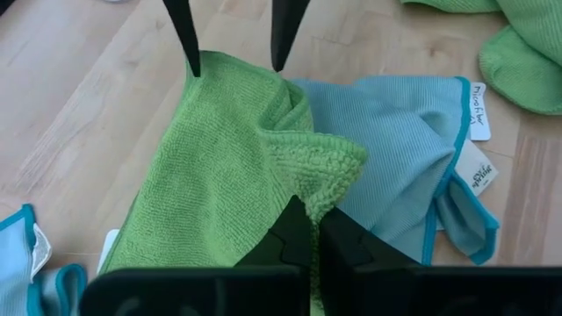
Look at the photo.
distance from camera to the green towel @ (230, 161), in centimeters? ~18.7 centimeters
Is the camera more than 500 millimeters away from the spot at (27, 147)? no
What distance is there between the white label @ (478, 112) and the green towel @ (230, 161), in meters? ~0.188 meters
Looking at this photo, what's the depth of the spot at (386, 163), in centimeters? ~15.4 centimeters
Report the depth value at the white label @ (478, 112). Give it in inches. ~8.4 inches
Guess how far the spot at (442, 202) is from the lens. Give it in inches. ~7.1 inches
